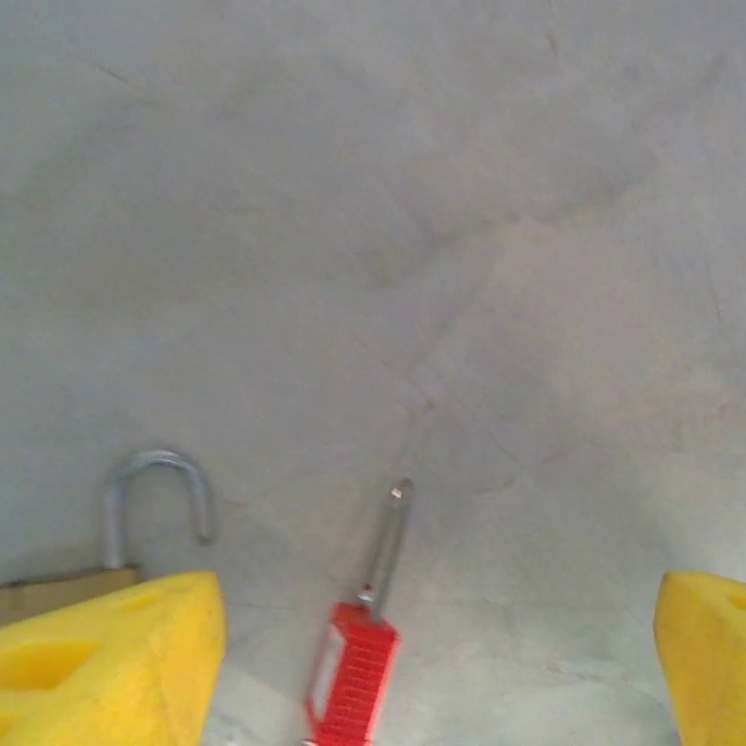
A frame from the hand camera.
Q: Approach-axis distance from fingertips to the padlock at 17,599, please. In cm, please. Reply in plain English.
A: The padlock at 17,599 is 9.0 cm ahead.
Q: By how much, and which way, is the padlock at 17,599 off to the side of the gripper, in cm? Reply in plain English.
A: Roughly 14.9 cm to the left for the padlock at 17,599.
